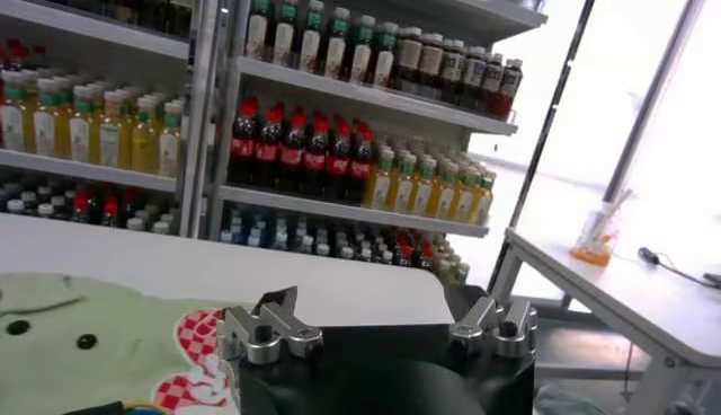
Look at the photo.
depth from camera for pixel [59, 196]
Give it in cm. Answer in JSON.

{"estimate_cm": 108}

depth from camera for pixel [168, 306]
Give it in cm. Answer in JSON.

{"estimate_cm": 41}

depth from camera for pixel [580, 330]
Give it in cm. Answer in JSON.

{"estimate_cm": 232}

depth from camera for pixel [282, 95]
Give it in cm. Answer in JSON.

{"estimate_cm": 135}

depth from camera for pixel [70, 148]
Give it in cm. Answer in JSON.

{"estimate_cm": 99}

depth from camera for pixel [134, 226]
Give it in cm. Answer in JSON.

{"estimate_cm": 106}

